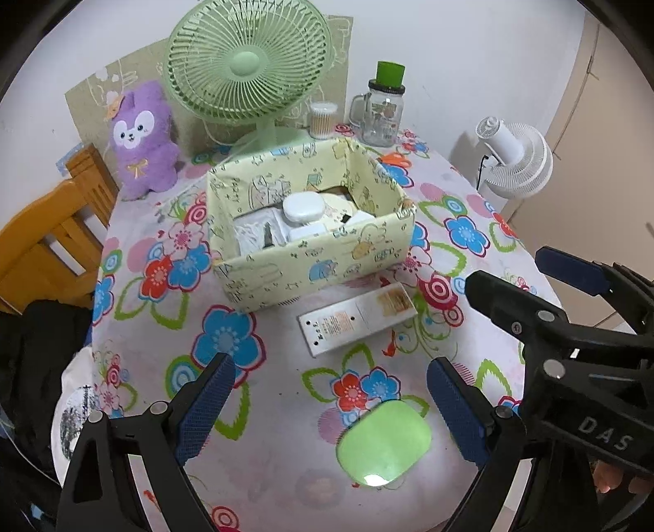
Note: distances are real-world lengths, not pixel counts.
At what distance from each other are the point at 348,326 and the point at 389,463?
14.7cm

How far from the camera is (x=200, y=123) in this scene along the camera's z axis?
1.389ft

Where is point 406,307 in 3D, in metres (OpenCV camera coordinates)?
(0.086, 0.044, 0.261)

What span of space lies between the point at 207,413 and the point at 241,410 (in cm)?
16.3

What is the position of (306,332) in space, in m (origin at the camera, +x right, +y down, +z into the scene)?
(-0.020, 0.065, 0.244)

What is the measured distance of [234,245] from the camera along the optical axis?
26.6 cm

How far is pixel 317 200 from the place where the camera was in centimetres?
32.4

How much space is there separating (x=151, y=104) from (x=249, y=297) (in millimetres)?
401

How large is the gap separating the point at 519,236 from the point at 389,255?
4.460ft

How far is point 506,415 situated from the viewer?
5.5cm

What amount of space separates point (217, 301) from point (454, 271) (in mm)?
308

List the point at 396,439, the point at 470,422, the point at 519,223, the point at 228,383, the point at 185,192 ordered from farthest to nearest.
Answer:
the point at 519,223 > the point at 185,192 > the point at 396,439 > the point at 228,383 > the point at 470,422

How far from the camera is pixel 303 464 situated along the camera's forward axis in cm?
18.4

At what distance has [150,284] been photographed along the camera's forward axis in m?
0.287

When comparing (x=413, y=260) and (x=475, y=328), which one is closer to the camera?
(x=475, y=328)

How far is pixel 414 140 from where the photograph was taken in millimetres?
528

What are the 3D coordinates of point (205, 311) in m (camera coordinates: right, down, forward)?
(-0.143, 0.051, 0.269)

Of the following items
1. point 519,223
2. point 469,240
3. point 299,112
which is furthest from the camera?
point 519,223

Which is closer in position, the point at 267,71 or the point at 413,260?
the point at 267,71

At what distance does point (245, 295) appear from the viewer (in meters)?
0.235

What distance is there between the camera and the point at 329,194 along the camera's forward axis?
0.360 m

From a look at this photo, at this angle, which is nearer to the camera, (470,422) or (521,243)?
(470,422)

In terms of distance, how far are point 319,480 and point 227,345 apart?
17.1cm
